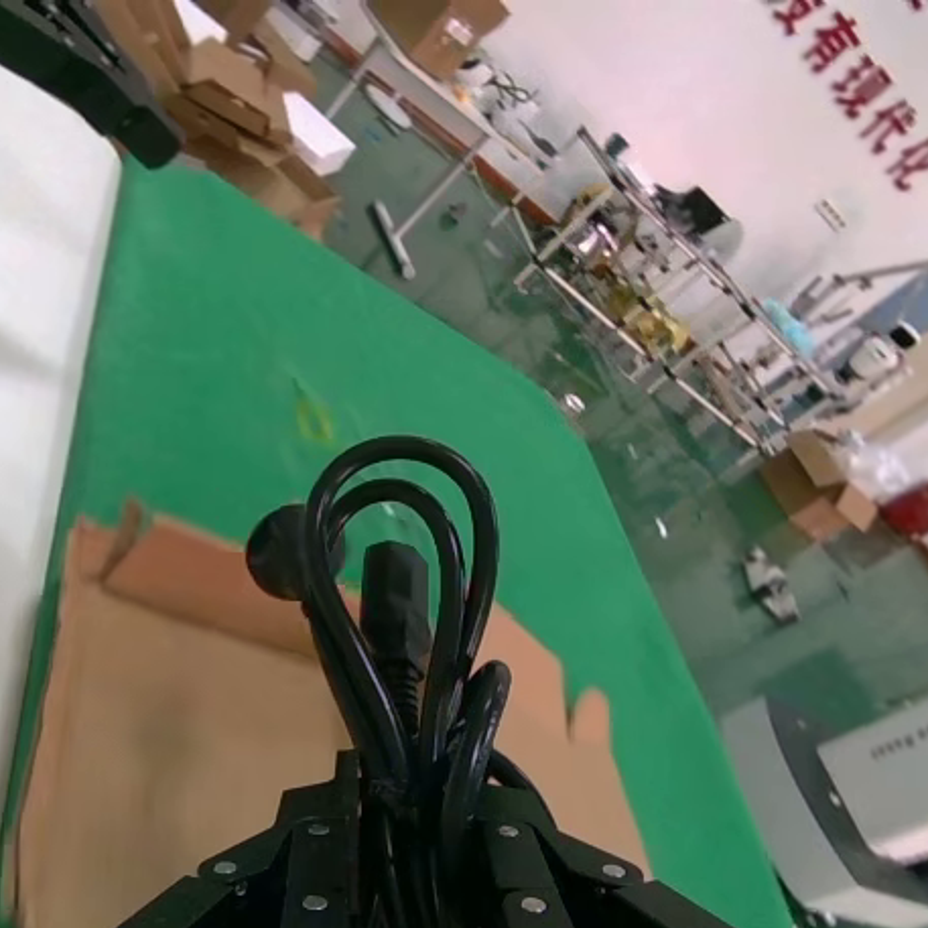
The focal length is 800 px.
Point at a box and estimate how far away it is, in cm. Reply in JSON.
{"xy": [821, 502], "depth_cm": 483.7}
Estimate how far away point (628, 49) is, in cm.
462.8
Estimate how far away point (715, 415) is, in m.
5.186
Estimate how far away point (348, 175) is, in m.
3.693
